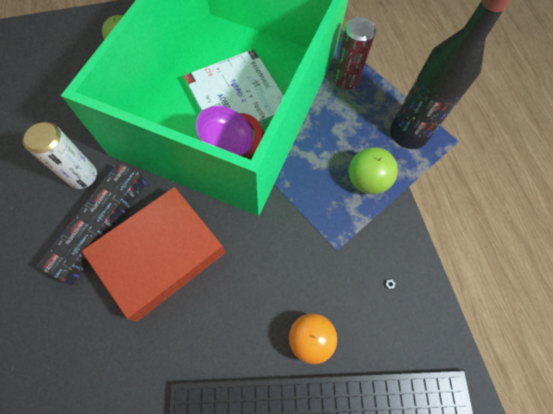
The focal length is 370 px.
Tell me how far into the scene pixel 179,126 sits, measured from the camera. A rough figure will do.
Answer: about 70 cm
Tell me how far into the scene the can @ 60,154 sits, measured from the camera. A rough figure will do.
Answer: about 55 cm
Tell me how far into the scene the box @ 237,87 sits, measured from the camera. A rough figure will do.
Answer: about 71 cm
